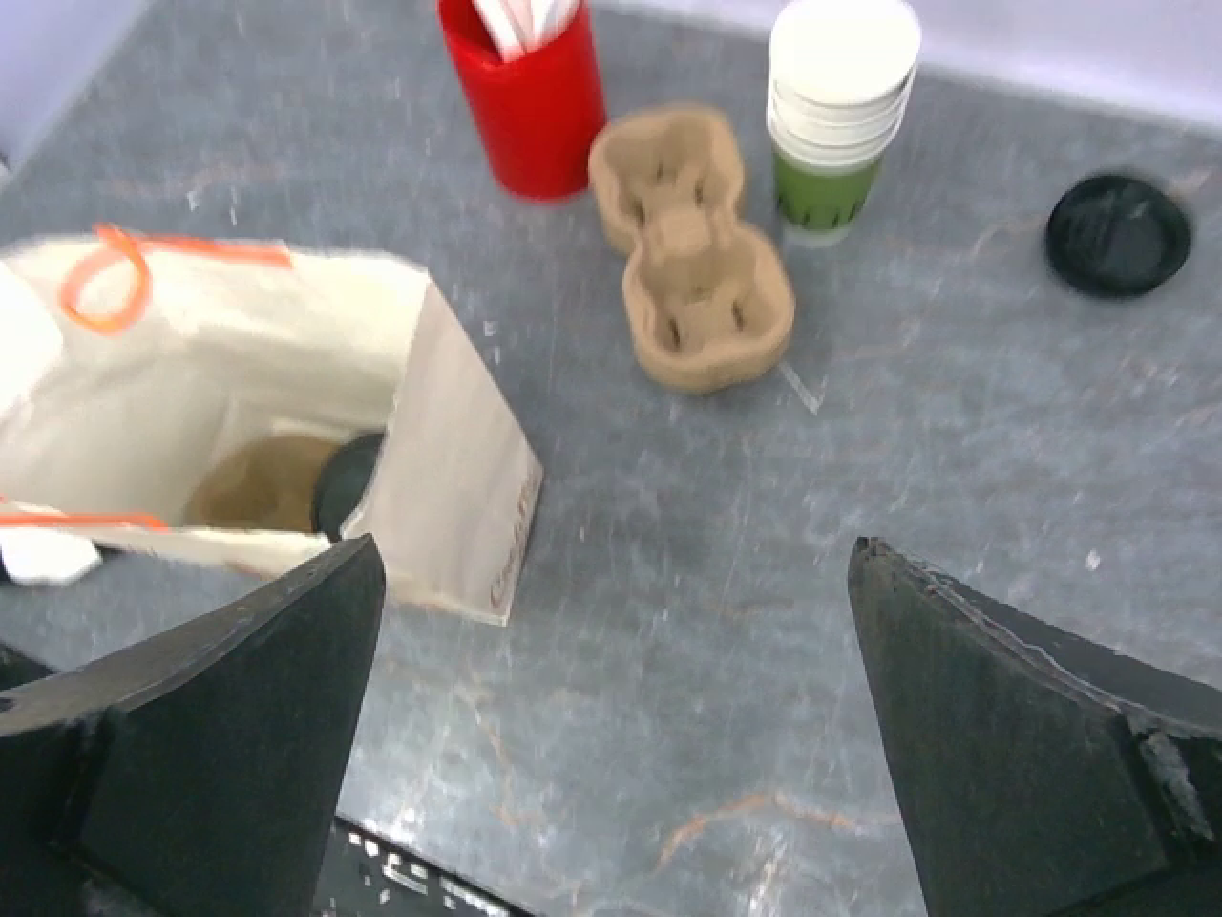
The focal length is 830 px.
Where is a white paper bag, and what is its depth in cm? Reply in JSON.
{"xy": [67, 409], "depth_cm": 41.3}
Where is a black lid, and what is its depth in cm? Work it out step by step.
Pixel: (1117, 237)
Opposite edges: (1070, 284), (1163, 191)
Span in pixels = √((1163 - 1070)² + (284 - 191)²) = 132 px
Actual span ≈ 9.3 cm
Depth = focal length × actual span / span in pixels = 830 × 9.3 / 132 = 58.5 cm
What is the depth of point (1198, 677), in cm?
49.5
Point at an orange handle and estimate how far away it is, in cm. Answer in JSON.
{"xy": [264, 256], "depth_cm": 33.9}
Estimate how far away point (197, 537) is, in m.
0.308
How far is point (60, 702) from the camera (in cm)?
7.6
